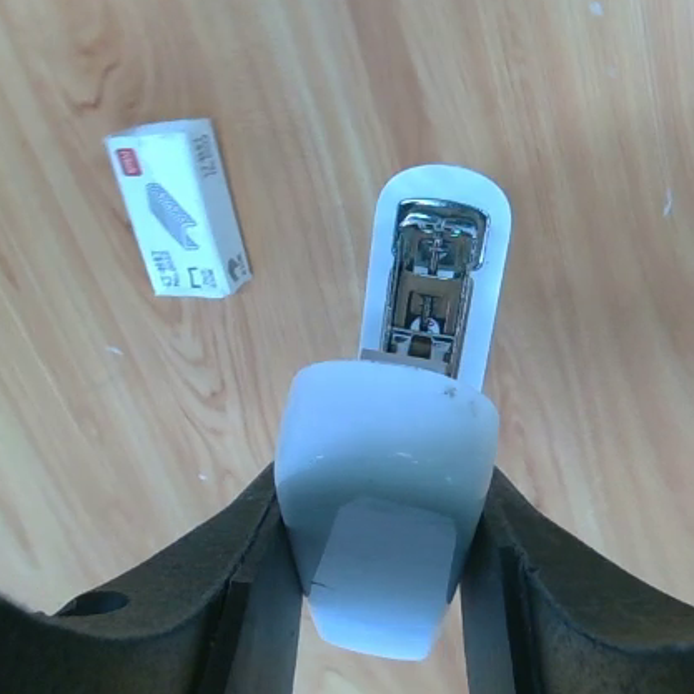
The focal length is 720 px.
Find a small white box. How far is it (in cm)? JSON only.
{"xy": [163, 157], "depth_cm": 21.4}
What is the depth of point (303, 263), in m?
0.24
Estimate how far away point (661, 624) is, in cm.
6.7
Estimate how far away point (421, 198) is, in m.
0.15
